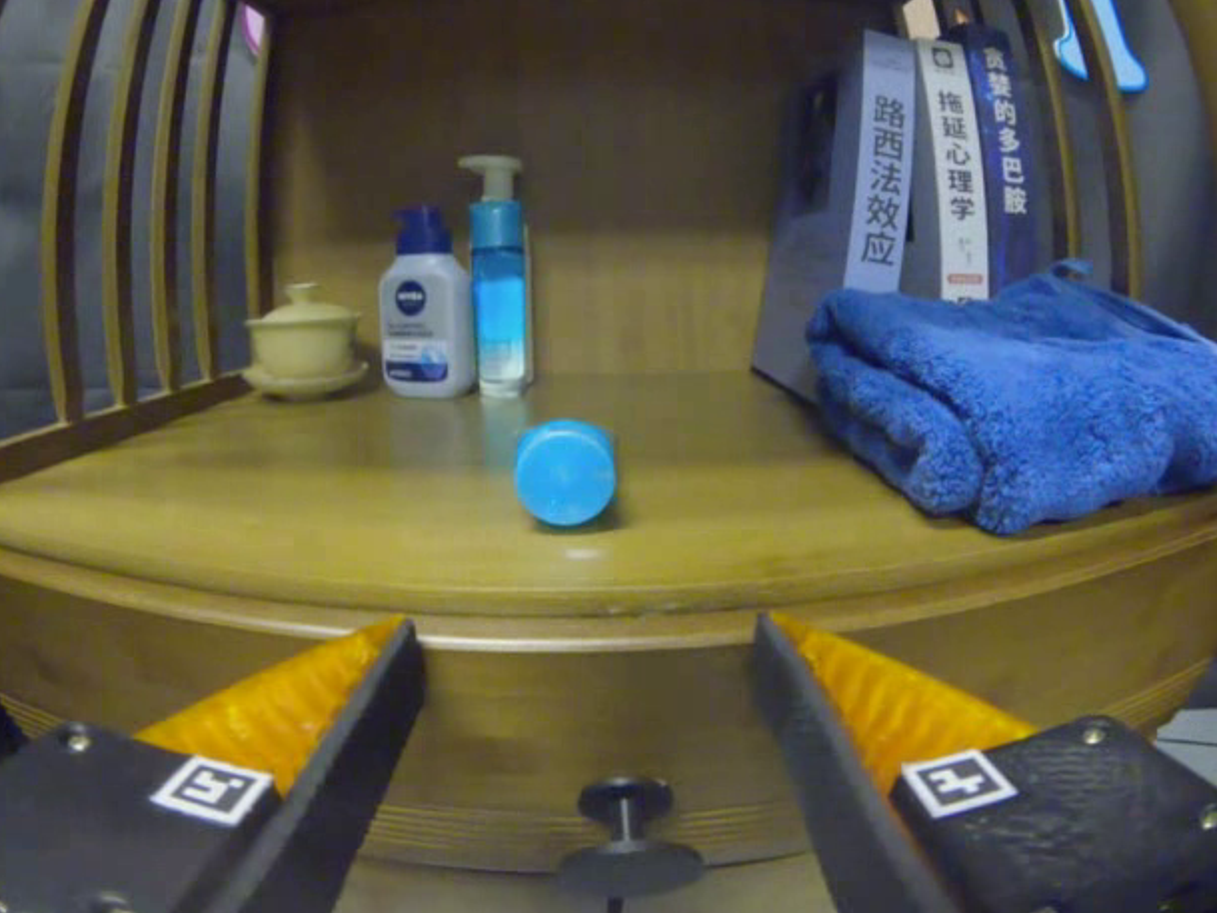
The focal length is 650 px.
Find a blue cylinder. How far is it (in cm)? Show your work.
Position in the image: (566, 472)
Edges: (512, 474), (616, 474)
Size in pixels = 616 - 512 = 104 px
True size: about 3.2 cm
Depth = focal length * true size / size in pixels = 650 * 3.2 / 104 = 20.0 cm
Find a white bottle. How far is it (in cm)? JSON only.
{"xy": [426, 314], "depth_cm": 42.9}
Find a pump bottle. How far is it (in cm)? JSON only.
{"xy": [498, 272], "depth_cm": 43.9}
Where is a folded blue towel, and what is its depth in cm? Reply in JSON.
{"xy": [1042, 404], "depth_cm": 16.7}
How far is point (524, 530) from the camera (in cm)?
20.5
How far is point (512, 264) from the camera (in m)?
0.442
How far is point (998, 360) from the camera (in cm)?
18.9
